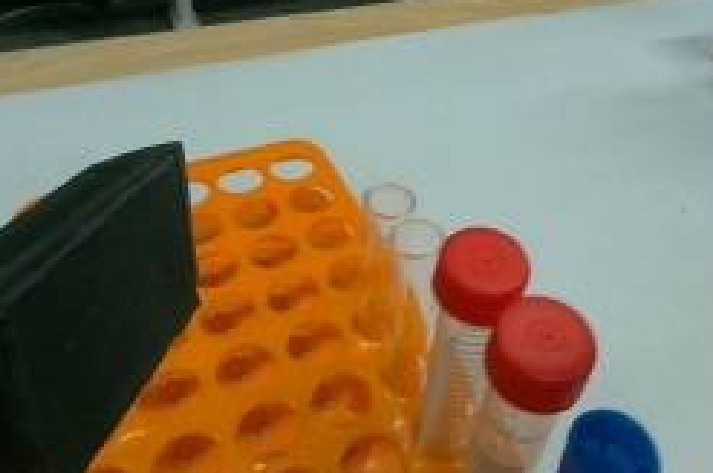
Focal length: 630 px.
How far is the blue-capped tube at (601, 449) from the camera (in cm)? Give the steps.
Physical size ≈ 1.6 cm
Edges: (564, 449), (656, 449)
Size in pixels = 656 - 564 = 92 px
Depth = focal length * physical size / size in pixels = 630 * 1.6 / 92 = 11.0 cm
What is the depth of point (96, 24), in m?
1.722
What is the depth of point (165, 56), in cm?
46.5
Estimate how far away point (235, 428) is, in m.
0.179
